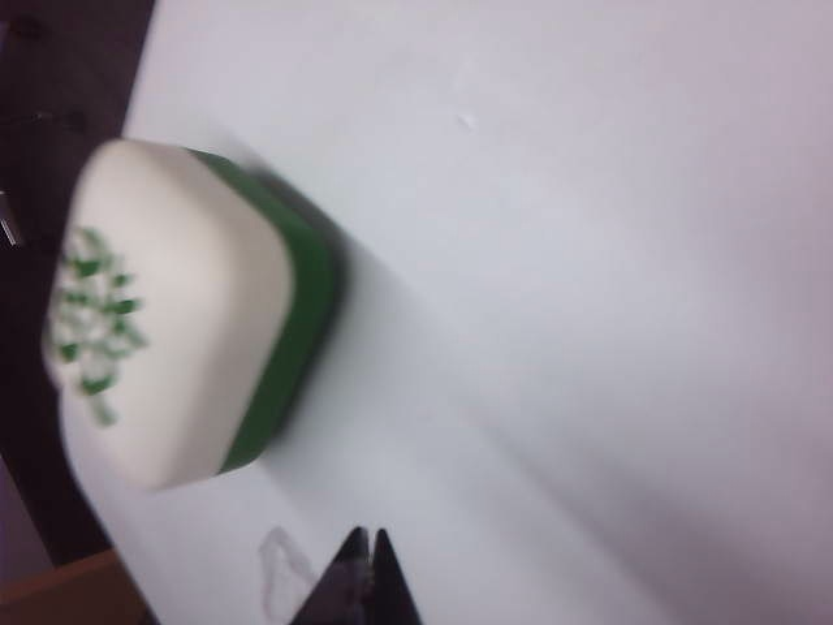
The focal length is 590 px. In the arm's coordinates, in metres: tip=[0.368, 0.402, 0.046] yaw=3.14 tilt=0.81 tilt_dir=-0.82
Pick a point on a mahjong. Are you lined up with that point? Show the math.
Mahjong: pixel (184, 314)
Spot straight below the gripper: (566, 452)
Error right in the image ~ -0.088 m
Error up in the image ~ 0.036 m
Image right, in the arm's axes = (cos(yaw), sin(yaw)) = (cos(3.14), sin(3.14)) = (-1.000, 0.002)
Image up, in the arm's axes = (-sin(yaw), cos(yaw)) = (-0.002, -1.000)
Move = error right * image right + error up * image up = -0.088 * (-1.000, 0.002) + 0.036 * (-0.002, -1.000) = (0.088, -0.036) m
Goal = tip + move = (0.368, 0.402) + (0.088, -0.036) = (0.456, 0.366) m
Length of the move = sqrt(0.088**2 + (-0.036)**2) = 0.095 m
Lined up (within 0.02 m)? 0.095 >= 0.02, so no
